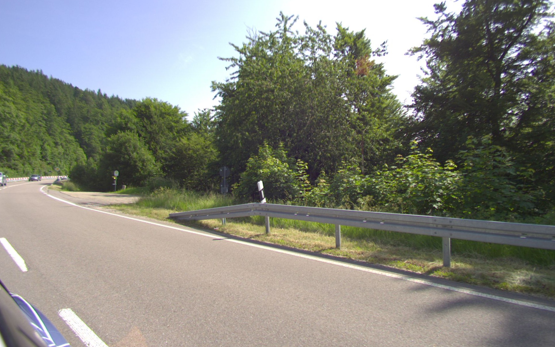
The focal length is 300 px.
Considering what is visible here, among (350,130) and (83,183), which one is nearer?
(350,130)

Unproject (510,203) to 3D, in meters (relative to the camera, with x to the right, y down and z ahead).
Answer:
(5.84, 0.72, 7.55)

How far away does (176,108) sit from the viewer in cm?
5897

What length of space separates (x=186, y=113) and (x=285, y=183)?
174ft

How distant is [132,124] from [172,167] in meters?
10.6

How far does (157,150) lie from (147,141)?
8.59 feet

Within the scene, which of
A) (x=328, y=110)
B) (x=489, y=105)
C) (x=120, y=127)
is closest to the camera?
(x=489, y=105)

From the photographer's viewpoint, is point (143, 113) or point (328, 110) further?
point (143, 113)

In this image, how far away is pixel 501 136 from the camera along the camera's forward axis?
57.1 feet

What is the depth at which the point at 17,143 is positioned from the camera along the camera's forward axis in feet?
230

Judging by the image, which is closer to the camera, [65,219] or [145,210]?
[65,219]

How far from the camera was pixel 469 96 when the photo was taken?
1745cm

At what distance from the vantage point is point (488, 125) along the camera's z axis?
1584 centimetres

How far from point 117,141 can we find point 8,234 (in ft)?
132

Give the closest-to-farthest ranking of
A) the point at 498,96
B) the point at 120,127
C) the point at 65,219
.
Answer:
the point at 65,219, the point at 498,96, the point at 120,127

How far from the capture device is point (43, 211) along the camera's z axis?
13.2 m

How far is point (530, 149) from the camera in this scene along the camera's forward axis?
50.9ft

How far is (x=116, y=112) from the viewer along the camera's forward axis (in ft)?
183

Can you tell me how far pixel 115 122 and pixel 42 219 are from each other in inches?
2197

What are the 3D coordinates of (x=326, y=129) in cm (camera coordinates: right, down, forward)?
(300, -263, 1834)

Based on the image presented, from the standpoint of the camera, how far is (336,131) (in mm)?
17696

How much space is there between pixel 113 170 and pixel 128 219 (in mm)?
35509

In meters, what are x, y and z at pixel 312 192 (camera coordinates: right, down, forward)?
(1.16, 0.61, 10.03)
